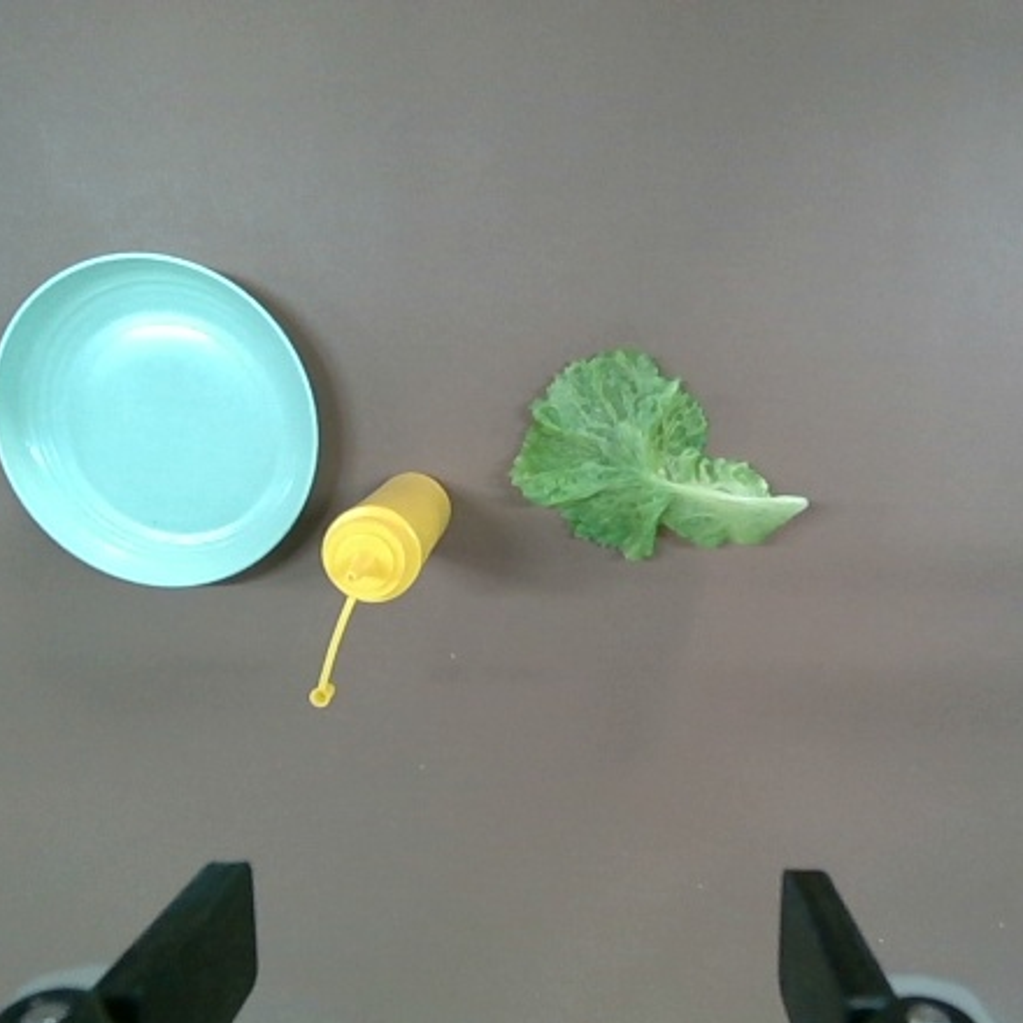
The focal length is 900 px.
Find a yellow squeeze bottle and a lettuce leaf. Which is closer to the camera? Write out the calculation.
Yellow squeeze bottle: at (380, 540), depth ~ 42.2 cm
Lettuce leaf: at (612, 454), depth ~ 54.2 cm
Comparison: 42.2 < 54.2
Closer to the camera: yellow squeeze bottle
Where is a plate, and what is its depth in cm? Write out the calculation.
Location: (152, 405)
Edges: (154, 254), (154, 584)
Span in pixels = 584 - 254 = 330 px
True span ~ 19.9 cm
Depth = focal length * true span / span in pixels = 900 * 19.9 / 330 = 54.3 cm
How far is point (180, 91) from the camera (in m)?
0.516
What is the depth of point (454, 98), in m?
0.514
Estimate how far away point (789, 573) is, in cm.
57.7
